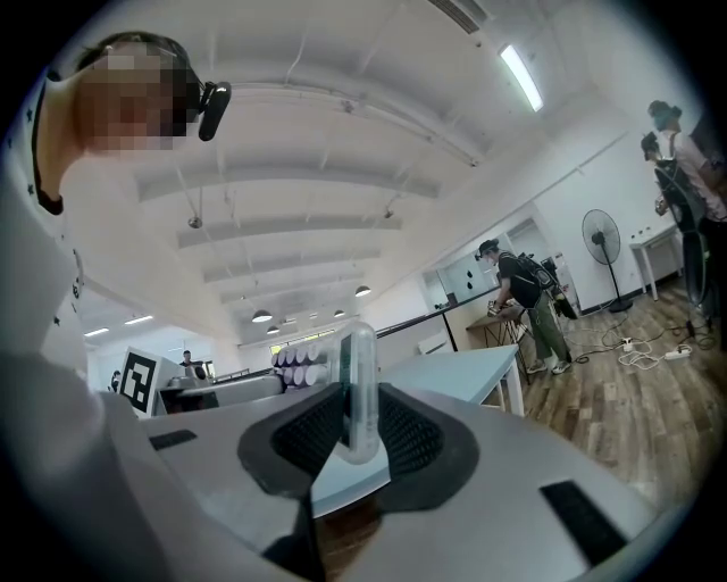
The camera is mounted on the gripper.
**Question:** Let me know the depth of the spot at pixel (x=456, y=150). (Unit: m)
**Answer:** 2.261 m

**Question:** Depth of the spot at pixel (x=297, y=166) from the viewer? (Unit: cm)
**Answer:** 213.2 cm

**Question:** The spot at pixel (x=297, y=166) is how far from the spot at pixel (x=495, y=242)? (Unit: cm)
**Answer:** 283.4 cm

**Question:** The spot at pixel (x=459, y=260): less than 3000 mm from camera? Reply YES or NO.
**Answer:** NO

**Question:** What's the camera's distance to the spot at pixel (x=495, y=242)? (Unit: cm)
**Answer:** 149.5 cm

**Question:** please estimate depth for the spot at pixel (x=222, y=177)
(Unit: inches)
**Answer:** 64.6 in

